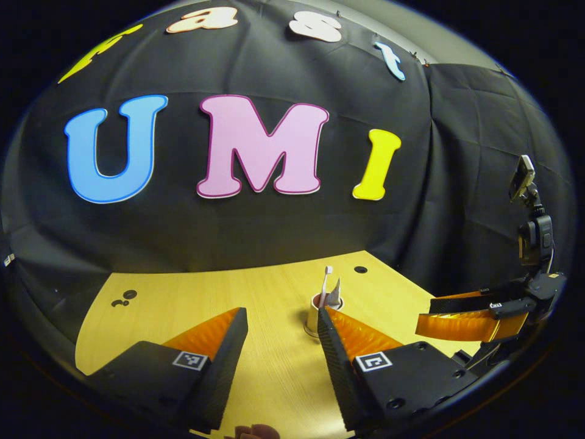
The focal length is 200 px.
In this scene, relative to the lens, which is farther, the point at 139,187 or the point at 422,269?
the point at 422,269

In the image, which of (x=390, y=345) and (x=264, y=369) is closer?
(x=390, y=345)

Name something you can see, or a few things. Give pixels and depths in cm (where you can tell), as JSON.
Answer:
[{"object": "wooden worktop", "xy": [273, 366], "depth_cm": 29.6}, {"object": "toothpaste", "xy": [335, 290]}, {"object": "cup", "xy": [314, 317]}]

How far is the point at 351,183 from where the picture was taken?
0.627 m

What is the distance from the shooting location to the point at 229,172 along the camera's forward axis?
18.74 inches

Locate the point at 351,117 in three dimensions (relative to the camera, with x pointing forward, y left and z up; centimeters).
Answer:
(51.0, -18.5, 36.0)

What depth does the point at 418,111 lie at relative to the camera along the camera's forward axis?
581mm

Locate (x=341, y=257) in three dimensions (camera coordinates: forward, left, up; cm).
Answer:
(78.5, -20.6, -18.0)

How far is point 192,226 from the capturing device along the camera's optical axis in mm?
512

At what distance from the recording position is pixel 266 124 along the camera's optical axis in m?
0.445

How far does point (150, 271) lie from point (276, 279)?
449mm

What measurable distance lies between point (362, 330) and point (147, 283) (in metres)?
0.672

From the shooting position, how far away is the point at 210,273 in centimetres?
60.8

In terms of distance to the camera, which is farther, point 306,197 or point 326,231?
point 326,231

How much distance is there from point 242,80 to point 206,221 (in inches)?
17.81

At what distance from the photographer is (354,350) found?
76mm

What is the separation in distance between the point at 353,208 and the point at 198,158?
1.759ft

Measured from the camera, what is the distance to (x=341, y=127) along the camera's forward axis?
51.9 centimetres
